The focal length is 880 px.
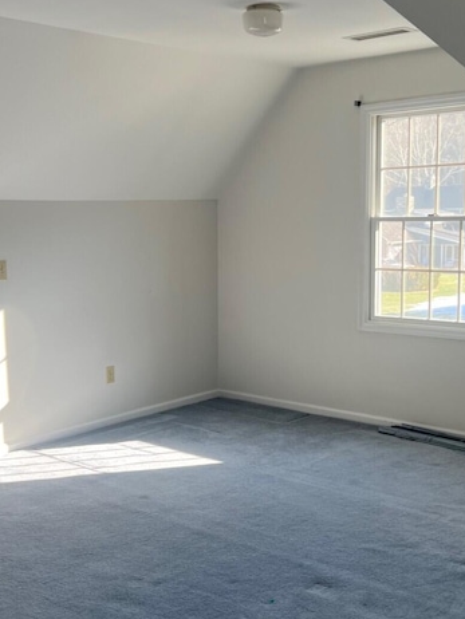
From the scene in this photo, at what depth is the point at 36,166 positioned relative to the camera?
16.9 feet

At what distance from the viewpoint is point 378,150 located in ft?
18.5

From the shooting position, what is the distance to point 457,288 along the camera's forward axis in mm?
5347

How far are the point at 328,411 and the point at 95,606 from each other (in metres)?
3.04

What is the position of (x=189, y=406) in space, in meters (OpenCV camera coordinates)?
(-0.31, 0.71, 6.42)

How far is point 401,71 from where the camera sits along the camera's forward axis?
5403 mm

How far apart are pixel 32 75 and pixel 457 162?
248 cm

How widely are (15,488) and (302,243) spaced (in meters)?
2.55

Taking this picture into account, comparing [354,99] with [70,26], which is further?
[354,99]

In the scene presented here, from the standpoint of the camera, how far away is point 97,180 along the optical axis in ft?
18.4

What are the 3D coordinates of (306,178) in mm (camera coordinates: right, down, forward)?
(498, -877, 5973)

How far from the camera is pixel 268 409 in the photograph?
6296mm

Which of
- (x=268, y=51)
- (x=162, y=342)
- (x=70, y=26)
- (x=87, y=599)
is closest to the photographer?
(x=87, y=599)

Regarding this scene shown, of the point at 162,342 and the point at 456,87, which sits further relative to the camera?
the point at 162,342

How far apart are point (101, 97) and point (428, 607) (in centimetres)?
327

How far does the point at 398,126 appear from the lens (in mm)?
5537

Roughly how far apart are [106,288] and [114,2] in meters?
2.26

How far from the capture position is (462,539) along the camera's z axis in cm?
380

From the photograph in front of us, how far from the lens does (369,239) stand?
5680 mm

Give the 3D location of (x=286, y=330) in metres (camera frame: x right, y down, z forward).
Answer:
(0.38, 0.15, 6.23)

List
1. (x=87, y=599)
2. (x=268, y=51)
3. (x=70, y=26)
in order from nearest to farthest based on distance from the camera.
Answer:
(x=87, y=599) → (x=70, y=26) → (x=268, y=51)

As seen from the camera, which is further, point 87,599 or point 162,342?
point 162,342

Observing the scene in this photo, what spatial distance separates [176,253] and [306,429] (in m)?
1.57
